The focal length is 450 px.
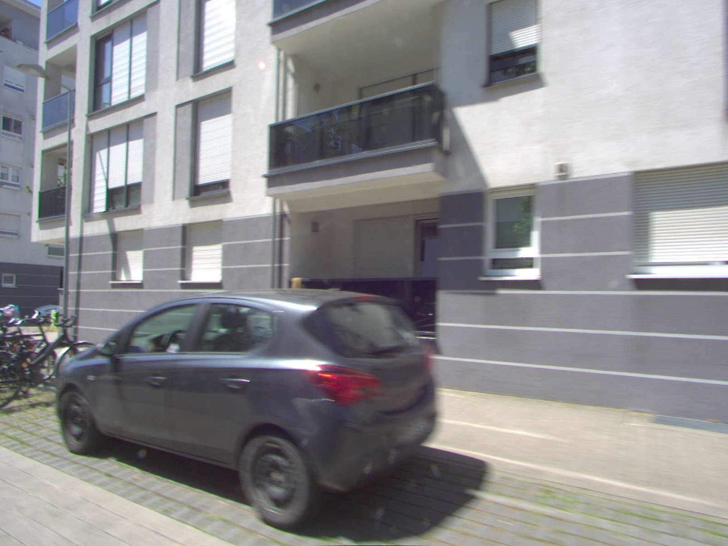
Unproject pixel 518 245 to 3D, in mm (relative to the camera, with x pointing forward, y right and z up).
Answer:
(6795, 2365, 412)

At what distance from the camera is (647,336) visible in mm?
5576

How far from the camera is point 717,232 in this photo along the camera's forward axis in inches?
213

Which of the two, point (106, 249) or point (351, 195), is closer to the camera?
point (351, 195)

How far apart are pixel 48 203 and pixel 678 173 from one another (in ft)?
55.8

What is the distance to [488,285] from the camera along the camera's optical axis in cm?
671

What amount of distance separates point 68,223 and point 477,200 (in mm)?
12131

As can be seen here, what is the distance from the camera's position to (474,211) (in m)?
6.86

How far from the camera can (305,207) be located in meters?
8.72

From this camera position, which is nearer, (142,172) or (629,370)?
(629,370)

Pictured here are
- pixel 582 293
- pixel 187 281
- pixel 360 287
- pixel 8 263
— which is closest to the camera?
pixel 582 293

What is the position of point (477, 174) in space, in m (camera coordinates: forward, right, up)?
(6.91, 1.75, 1.47)

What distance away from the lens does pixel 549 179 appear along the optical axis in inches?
250

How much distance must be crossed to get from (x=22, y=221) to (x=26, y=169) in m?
3.07

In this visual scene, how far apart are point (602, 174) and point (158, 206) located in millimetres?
9865

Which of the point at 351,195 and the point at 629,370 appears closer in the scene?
the point at 629,370

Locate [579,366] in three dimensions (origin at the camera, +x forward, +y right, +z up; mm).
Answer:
(5979, 2921, -1217)

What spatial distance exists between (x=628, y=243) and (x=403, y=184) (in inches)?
134

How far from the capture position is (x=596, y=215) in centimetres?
599

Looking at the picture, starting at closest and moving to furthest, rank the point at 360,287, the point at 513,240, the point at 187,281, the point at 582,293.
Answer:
the point at 582,293, the point at 513,240, the point at 360,287, the point at 187,281

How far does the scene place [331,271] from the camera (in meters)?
9.99

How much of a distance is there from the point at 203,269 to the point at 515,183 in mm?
7220

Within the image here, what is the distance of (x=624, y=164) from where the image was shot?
5856 millimetres
